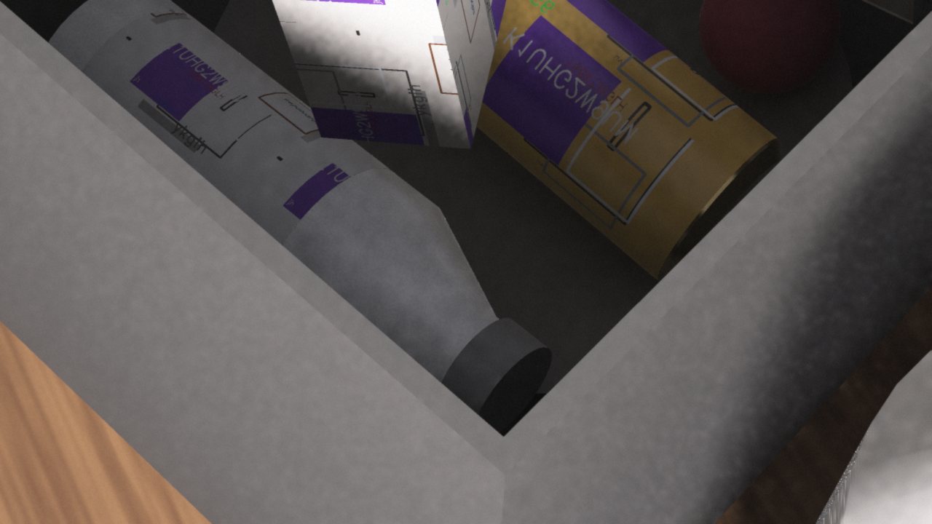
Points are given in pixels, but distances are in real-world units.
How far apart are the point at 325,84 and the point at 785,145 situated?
192mm

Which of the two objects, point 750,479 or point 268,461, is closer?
point 268,461

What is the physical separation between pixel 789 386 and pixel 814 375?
0.02 meters

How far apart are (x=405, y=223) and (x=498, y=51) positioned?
0.07 meters

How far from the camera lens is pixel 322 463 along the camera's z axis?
1.119ft

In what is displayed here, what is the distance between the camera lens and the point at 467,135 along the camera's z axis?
0.40m

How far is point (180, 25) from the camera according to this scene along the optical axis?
48.3cm

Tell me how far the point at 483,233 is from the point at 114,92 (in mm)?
122

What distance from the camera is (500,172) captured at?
0.54 m

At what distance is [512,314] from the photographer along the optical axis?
50.7 centimetres

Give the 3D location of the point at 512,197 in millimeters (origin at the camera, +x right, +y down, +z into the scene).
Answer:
(15, -20, 531)

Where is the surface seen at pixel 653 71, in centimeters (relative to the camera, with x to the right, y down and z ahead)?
(5.3, -5.3, 48.1)

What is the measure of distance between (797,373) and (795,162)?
0.486 feet

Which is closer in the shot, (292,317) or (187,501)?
(292,317)

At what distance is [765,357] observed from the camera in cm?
37.4

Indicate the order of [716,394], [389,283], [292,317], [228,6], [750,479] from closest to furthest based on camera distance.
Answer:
[292,317] < [716,394] < [389,283] < [750,479] < [228,6]

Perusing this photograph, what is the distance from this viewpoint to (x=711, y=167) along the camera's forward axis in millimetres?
469

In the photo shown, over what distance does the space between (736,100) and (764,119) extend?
0.01 metres

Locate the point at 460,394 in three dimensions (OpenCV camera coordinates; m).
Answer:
(-0.001, 0.034, 0.434)

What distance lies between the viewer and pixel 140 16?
48.1cm

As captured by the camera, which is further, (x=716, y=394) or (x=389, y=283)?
(x=389, y=283)

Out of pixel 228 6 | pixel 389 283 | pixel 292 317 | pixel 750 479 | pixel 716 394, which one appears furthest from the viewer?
pixel 228 6

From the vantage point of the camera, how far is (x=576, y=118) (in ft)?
1.57
